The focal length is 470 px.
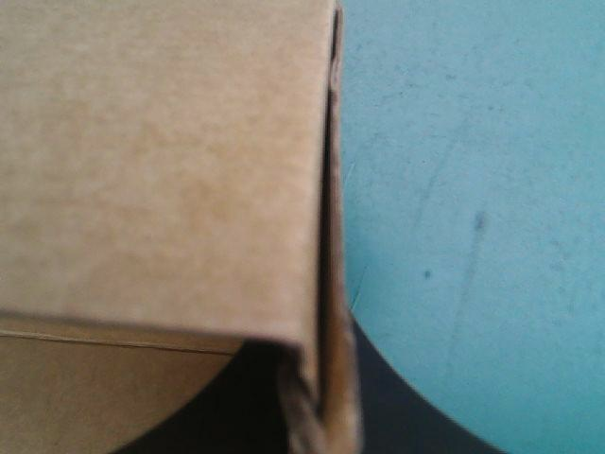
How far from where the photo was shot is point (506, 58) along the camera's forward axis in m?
0.24

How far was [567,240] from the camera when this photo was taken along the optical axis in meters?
0.24

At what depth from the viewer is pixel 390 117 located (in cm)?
24.4

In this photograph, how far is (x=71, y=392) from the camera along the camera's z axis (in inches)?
9.18

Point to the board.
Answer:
(162, 161)

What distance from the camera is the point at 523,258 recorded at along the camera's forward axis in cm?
24.0

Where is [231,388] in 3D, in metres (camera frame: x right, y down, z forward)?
(-0.011, 0.030, 0.077)

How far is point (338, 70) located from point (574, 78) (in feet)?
0.40

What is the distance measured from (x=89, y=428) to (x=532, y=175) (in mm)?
256

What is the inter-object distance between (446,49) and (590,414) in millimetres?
200

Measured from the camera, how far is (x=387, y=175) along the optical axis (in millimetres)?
243

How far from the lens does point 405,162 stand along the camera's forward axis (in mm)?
243

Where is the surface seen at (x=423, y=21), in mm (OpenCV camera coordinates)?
(64, -96, 246)

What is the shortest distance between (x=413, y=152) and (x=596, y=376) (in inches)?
5.72

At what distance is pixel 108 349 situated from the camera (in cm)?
23.2
